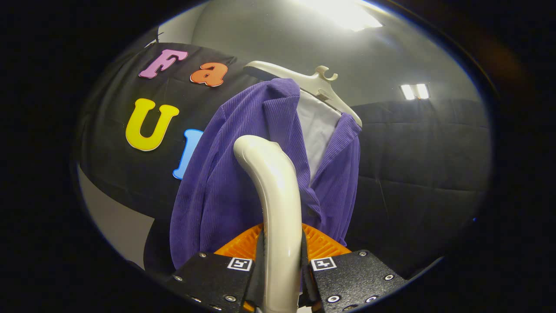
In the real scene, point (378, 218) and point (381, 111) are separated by 725 millimetres, point to point.
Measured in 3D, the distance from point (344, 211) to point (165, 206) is 812 millimetres.
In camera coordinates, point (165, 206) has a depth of 528 millimetres.
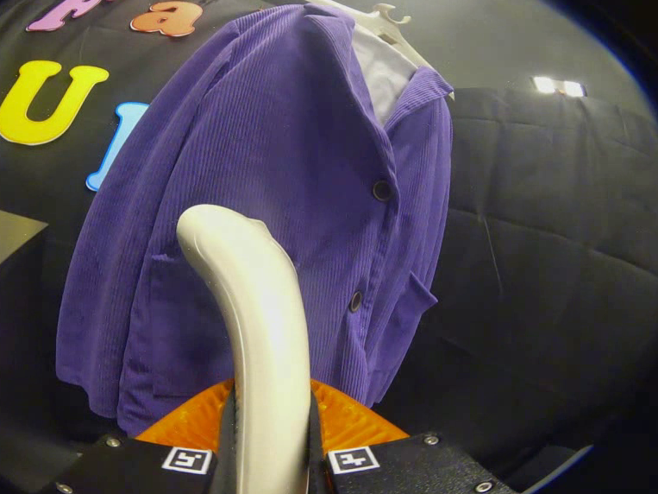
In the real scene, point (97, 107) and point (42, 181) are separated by 268 millimetres, point to point.
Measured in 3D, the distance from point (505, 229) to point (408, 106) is 579 millimetres.
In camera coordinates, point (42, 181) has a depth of 411 millimetres.
